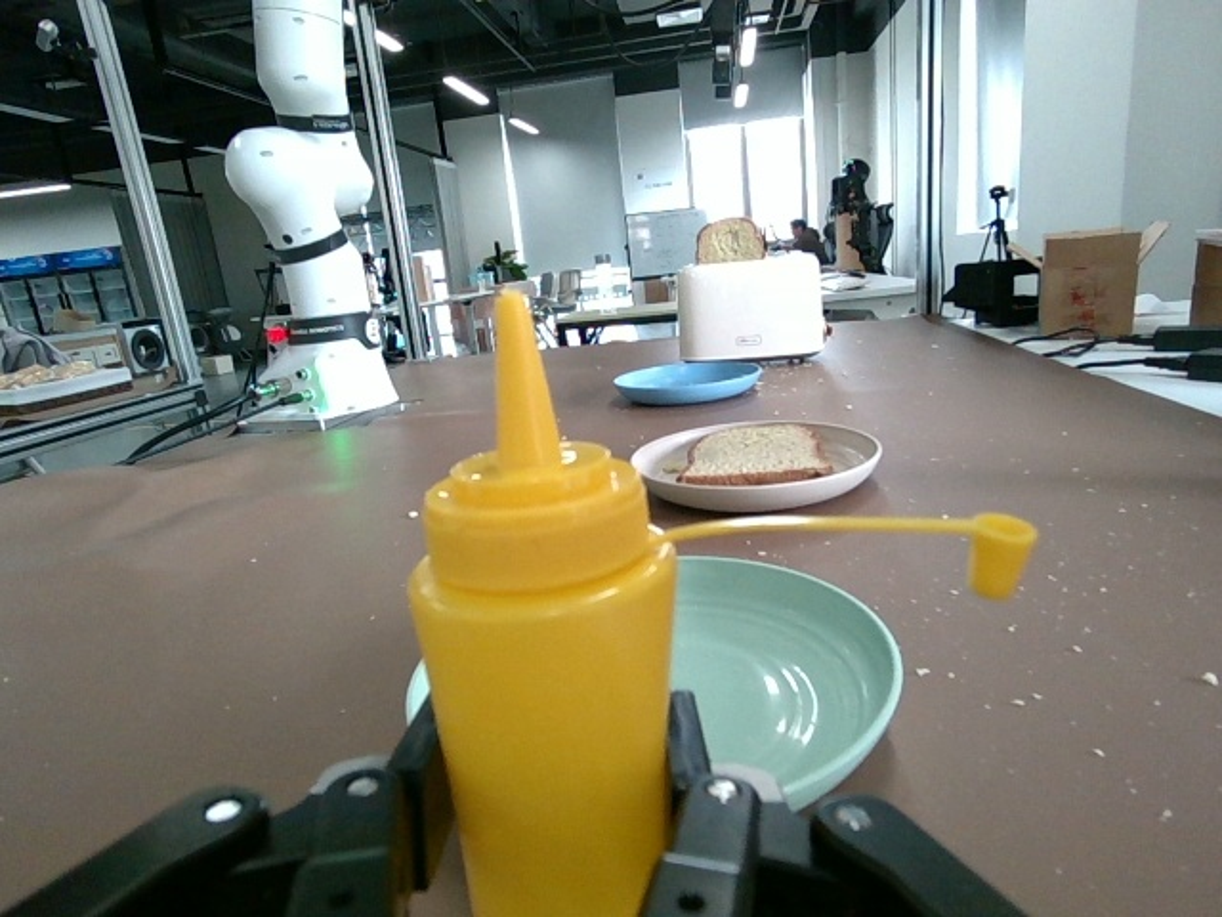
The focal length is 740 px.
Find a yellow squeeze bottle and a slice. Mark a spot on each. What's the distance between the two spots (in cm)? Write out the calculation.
Yellow squeeze bottle: at (541, 593), depth ≈ 10.8 cm
Slice: at (770, 453), depth ≈ 58.8 cm
Offset in the image plane ≈ 13.6 cm
Depth offset = 58.8 - 10.8 = 48.0 cm
Total distance = sqrt(offset in the image plane^2 + depth offset^2) = sqrt(13.6^2 + 48.0^2) = 49.9 cm
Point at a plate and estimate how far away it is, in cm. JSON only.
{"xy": [791, 667], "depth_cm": 32.3}
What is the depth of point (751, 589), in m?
0.372
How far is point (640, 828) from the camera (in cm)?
12.7
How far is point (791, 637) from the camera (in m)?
0.339
